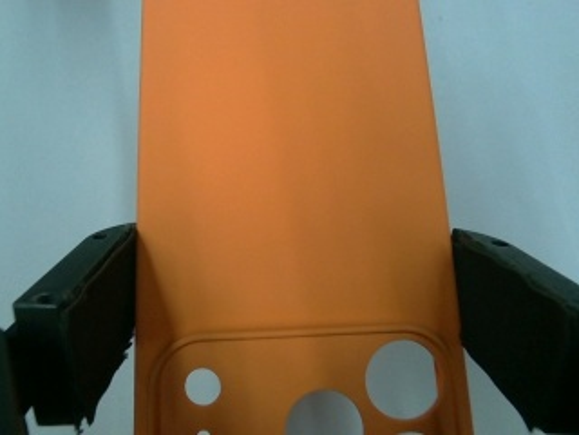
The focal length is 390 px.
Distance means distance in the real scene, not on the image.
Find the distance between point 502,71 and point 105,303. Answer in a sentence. In the real scene, point 502,71 and point 105,303 are separated by 18.2 centimeters, point to point.
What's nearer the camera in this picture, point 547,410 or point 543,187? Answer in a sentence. For point 547,410 versus point 543,187, closer to the camera is point 547,410.
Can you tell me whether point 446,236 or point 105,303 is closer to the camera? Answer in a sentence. Between point 105,303 and point 446,236, the nearer to the camera turns out to be point 105,303.
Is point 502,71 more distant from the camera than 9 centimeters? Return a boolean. True
